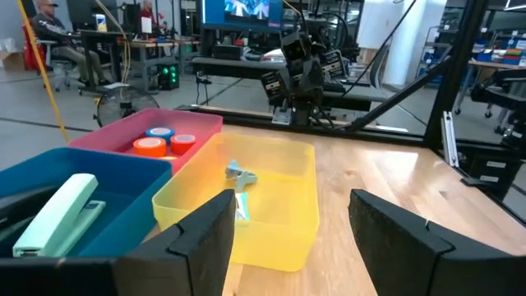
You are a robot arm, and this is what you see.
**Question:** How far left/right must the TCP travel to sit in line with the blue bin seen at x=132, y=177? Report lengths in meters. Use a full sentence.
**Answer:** I need to move sideways to line up with the blue bin seen at x=132, y=177, and the move is 0.205 meters to the left.

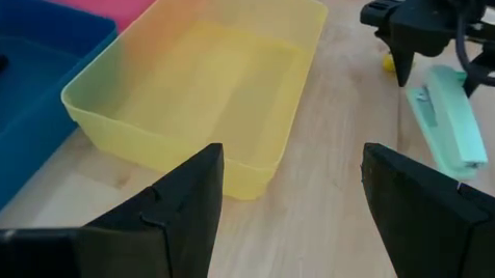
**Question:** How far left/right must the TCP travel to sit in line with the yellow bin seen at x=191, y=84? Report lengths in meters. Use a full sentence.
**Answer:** I need to move sideways to line up with the yellow bin seen at x=191, y=84, and the move is 0.086 meters to the left.

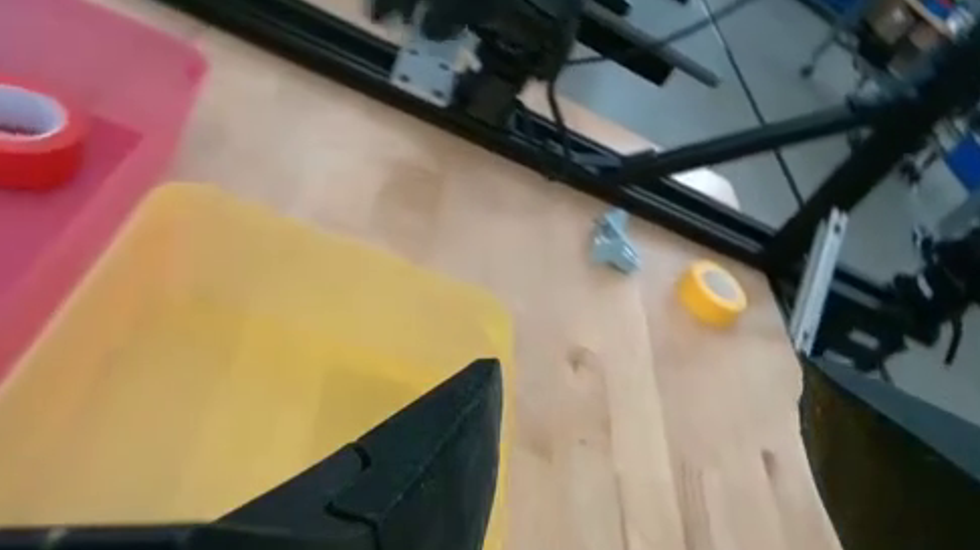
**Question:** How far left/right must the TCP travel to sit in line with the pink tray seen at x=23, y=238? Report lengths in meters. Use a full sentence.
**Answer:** I need to move sideways to line up with the pink tray seen at x=23, y=238, and the move is 0.286 meters to the left.

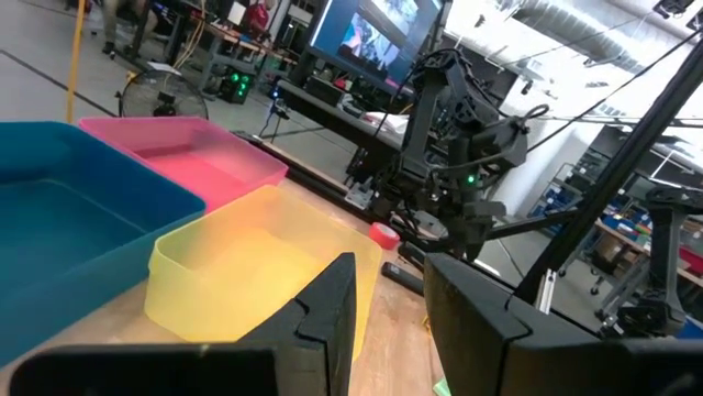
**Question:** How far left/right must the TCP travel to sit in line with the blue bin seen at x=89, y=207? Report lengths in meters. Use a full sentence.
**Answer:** I need to move sideways to line up with the blue bin seen at x=89, y=207, and the move is 0.293 meters to the left.

